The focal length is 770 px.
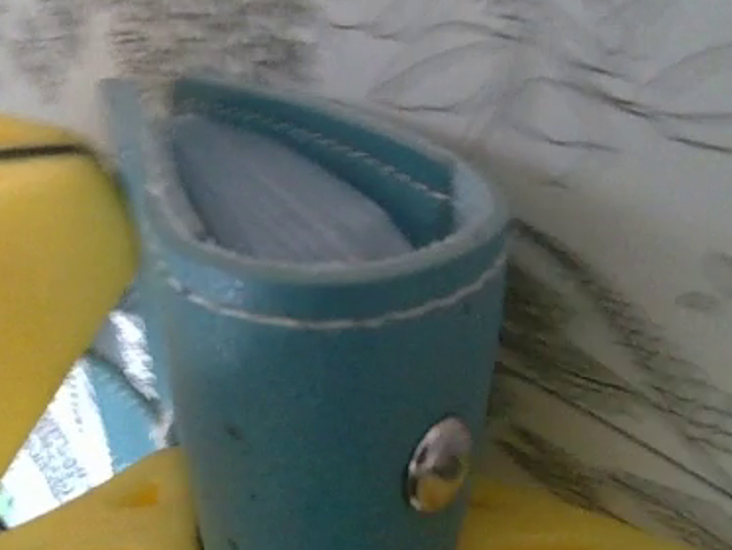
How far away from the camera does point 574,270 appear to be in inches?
2.95

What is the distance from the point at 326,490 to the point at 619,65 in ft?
0.134

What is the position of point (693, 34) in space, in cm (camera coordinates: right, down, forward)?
(2.5, -1.8, 5.8)

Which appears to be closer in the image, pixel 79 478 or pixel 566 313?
pixel 566 313

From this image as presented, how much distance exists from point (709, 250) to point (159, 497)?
5.8 centimetres

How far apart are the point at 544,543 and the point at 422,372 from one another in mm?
28

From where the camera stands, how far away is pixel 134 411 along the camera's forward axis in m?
0.169

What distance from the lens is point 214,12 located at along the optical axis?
9.7cm

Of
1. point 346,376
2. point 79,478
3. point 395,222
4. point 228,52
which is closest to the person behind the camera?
point 346,376

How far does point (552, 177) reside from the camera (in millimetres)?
72

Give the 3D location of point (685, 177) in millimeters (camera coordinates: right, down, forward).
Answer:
(26, -8, 63)

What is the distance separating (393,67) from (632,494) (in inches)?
1.96

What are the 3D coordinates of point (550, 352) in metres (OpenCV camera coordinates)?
(0.019, 0.008, 0.082)

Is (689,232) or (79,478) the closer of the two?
(689,232)

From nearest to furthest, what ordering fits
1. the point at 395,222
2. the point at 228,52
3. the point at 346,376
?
the point at 346,376 < the point at 395,222 < the point at 228,52

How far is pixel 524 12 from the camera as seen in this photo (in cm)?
6.7

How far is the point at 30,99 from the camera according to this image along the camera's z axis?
5.92 inches

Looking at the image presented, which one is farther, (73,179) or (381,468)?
(73,179)

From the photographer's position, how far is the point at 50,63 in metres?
0.138

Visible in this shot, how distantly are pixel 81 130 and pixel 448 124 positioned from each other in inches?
3.47

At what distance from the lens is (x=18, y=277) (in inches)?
3.31

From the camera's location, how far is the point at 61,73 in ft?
0.447

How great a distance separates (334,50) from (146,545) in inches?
2.14
